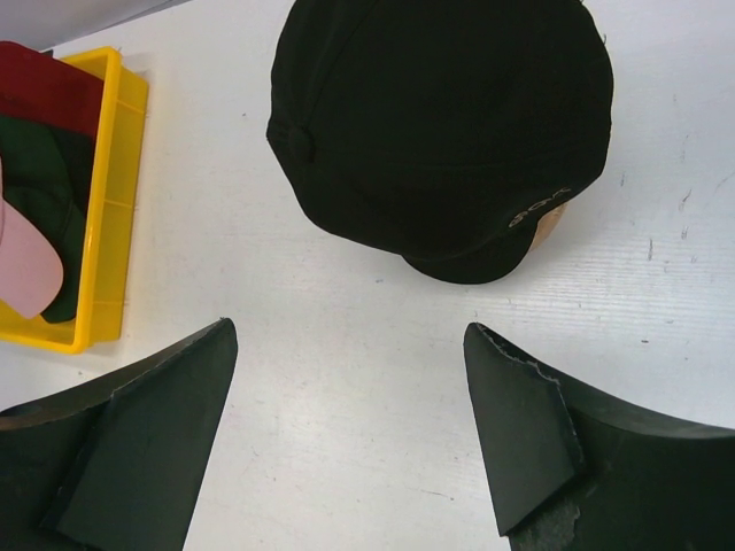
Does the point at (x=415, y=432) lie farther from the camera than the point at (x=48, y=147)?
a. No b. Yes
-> a
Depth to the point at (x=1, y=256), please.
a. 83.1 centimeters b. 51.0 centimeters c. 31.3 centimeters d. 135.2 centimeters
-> b
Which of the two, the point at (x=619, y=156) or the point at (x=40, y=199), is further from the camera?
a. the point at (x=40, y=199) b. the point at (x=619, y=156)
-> a
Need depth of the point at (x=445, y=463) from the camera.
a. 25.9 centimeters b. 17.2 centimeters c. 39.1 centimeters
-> c
